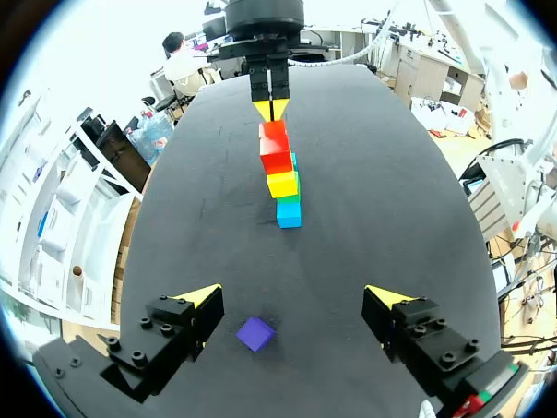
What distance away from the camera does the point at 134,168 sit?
4.733 ft

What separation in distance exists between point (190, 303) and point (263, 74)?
9.18 inches

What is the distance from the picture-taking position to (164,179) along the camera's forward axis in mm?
390

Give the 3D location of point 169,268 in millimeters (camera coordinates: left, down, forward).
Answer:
(182, 96, 274)

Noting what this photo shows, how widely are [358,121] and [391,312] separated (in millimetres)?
421

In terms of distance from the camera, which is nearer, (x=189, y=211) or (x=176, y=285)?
(x=176, y=285)

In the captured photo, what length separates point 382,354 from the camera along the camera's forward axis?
0.163 m

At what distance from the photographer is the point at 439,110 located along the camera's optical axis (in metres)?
1.259

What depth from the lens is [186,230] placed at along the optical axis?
12.04 inches

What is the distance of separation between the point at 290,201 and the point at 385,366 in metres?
0.256

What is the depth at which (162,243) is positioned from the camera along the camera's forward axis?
0.301 m

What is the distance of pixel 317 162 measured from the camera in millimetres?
332

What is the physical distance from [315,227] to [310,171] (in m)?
0.106

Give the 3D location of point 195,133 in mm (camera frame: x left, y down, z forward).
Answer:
(227, -205, 463)

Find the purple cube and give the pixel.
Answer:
(255, 333)

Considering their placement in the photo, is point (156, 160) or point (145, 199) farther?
point (156, 160)

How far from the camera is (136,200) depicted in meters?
1.495

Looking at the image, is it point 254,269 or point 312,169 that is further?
point 312,169
